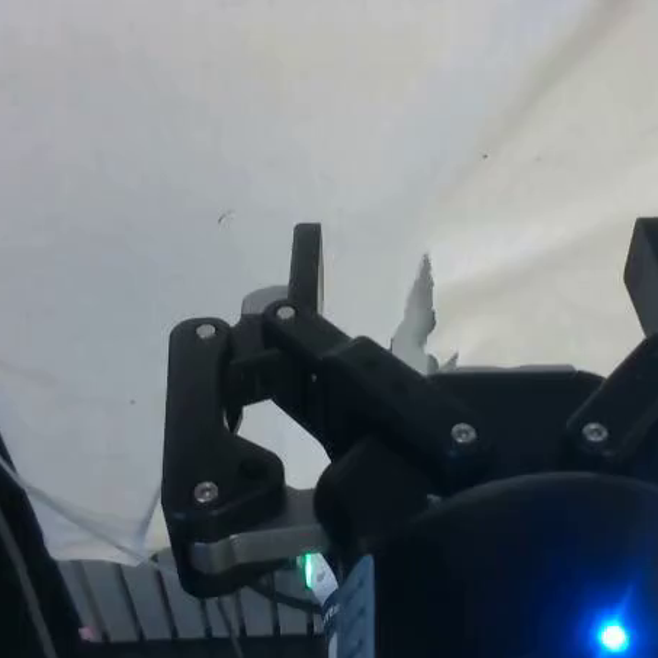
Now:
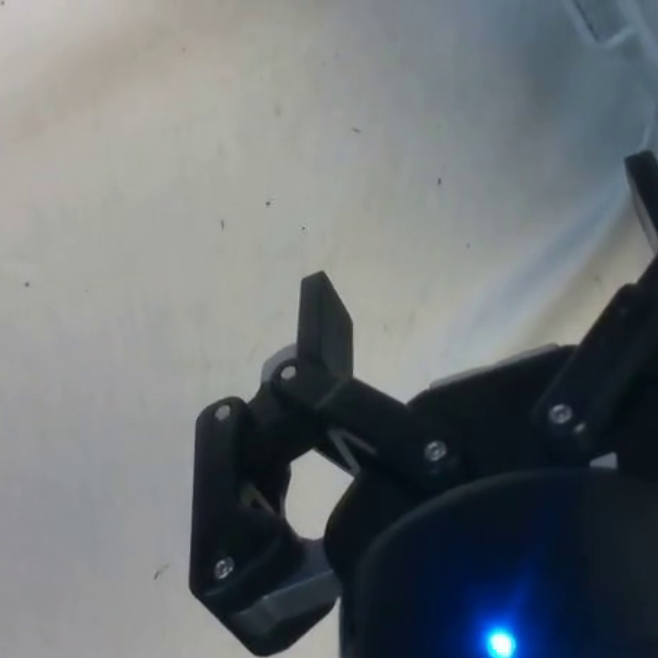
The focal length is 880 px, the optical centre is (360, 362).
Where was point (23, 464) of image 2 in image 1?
[93, 89]
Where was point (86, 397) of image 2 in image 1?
[151, 21]
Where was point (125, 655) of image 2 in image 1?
[195, 287]
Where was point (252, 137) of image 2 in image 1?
out of view
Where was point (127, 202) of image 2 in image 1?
out of view
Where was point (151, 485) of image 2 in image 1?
[217, 122]
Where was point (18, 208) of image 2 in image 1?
out of view
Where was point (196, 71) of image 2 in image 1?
out of view
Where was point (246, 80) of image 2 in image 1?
out of view
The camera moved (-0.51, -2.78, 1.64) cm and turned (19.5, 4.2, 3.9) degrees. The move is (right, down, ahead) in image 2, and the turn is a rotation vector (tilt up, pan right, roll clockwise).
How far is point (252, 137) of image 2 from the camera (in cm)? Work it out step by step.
Match in image 1: out of view, so can't triangulate
Depth: about 48.8 cm
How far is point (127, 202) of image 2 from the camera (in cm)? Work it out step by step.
Match in image 1: out of view, so can't triangulate
Depth: about 49.6 cm
